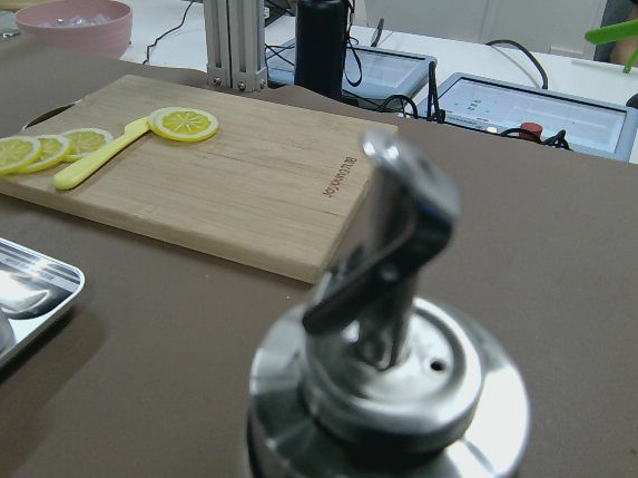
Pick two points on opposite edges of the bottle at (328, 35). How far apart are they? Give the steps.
Physical span ~ 7.1 cm
Edge pixels: (295, 32), (347, 37)
Span in pixels = sqrt((347 - 295)**2 + (37 - 32)**2) = 52 px
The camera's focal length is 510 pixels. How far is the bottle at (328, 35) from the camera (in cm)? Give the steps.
Depth = focal length * physical span / span in pixels = 510 * 7.1 / 52 = 69.6 cm
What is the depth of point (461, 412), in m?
0.09
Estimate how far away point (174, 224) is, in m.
0.38
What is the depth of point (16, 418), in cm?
26.7
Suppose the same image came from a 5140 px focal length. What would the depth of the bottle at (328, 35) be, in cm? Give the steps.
Depth = focal length * physical span / span in pixels = 5140 * 7.1 / 52 = 701.8 cm
